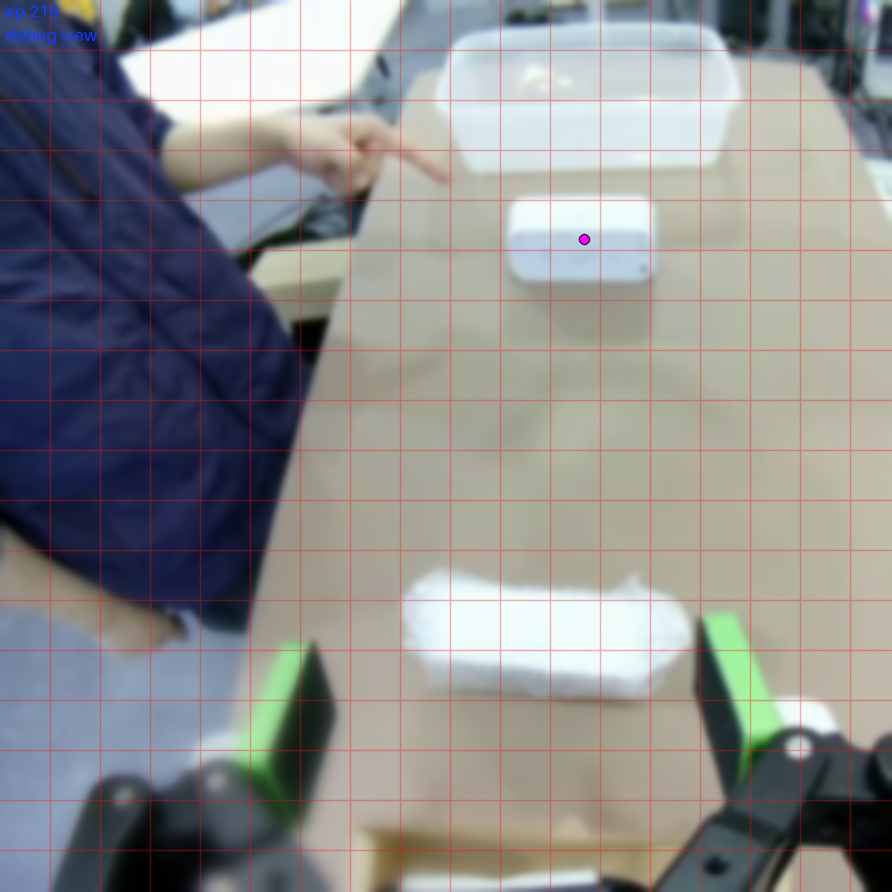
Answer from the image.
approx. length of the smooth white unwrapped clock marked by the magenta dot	5 inches
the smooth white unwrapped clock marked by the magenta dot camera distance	23 inches
